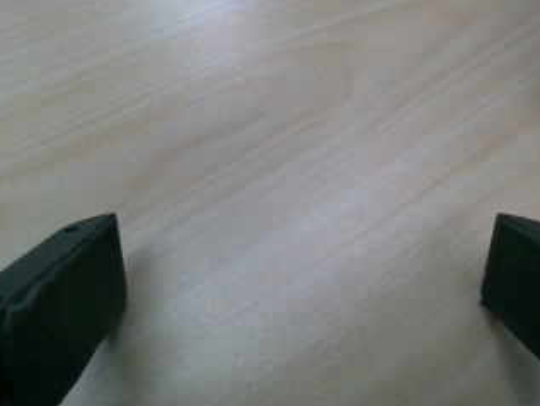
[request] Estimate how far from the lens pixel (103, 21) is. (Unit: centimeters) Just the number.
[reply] 14.4
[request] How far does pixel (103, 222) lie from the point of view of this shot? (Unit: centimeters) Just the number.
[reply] 7.8
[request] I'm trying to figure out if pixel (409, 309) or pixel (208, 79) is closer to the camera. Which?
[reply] pixel (409, 309)
